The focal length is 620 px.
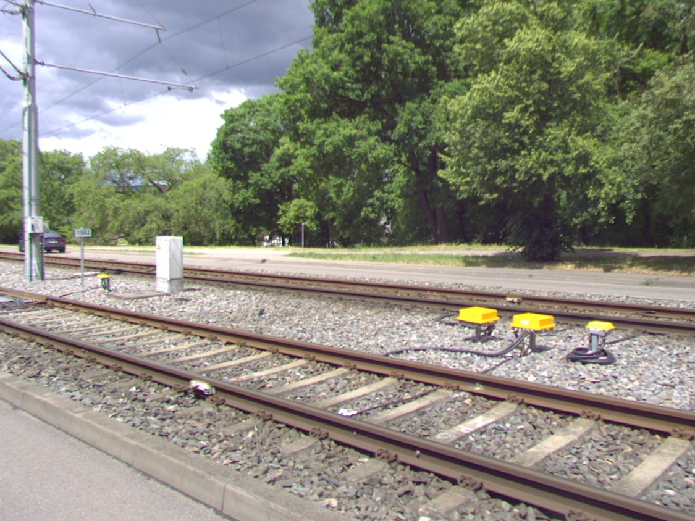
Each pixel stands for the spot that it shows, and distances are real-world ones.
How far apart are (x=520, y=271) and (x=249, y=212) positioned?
166 ft

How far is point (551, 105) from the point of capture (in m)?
17.2

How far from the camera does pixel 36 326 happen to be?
10243 mm

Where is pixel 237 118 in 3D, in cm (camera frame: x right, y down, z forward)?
(-1135, -1444, 6482)

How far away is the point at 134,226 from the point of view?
66.8 metres

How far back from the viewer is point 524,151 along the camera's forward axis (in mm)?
16226

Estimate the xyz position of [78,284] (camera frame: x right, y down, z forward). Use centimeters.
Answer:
(-713, 58, 1723)

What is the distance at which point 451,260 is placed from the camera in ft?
70.8

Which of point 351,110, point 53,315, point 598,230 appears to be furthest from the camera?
point 351,110

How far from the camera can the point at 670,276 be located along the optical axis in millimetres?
14525

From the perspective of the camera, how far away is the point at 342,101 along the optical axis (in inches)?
1330

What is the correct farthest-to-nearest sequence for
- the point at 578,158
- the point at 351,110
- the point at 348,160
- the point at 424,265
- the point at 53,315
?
the point at 351,110 > the point at 348,160 > the point at 424,265 > the point at 578,158 > the point at 53,315

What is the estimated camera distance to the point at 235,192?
241ft

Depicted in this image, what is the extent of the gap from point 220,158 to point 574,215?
45.7 m

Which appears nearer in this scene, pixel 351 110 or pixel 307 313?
pixel 307 313

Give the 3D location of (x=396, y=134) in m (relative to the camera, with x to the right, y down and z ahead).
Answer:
(2.34, -5.74, 28.54)

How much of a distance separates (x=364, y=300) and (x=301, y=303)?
3.71ft

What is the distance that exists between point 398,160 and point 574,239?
14330 mm

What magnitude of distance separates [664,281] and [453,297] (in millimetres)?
5592

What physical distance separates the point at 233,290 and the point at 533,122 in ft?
28.6

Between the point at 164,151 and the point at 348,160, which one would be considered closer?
the point at 348,160

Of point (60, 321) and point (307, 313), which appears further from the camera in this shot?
point (60, 321)

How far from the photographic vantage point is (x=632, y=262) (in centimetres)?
1747
